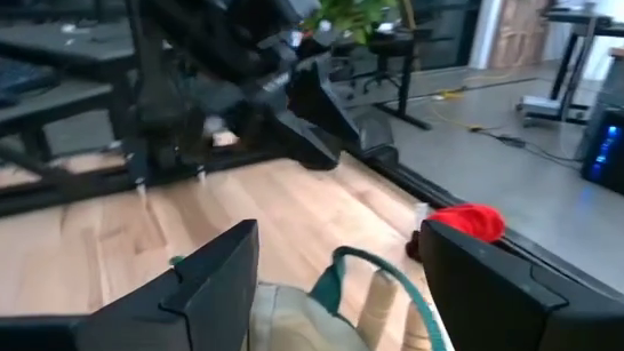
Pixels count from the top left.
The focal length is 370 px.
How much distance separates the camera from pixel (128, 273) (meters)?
About 0.466 m.

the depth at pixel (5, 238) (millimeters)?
About 516 mm.

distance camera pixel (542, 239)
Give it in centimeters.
About 209.5 cm.

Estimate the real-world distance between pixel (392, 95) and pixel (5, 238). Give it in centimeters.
About 394.5 cm.

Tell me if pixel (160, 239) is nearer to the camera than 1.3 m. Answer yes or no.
Yes.

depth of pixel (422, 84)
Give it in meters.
About 4.628 m.

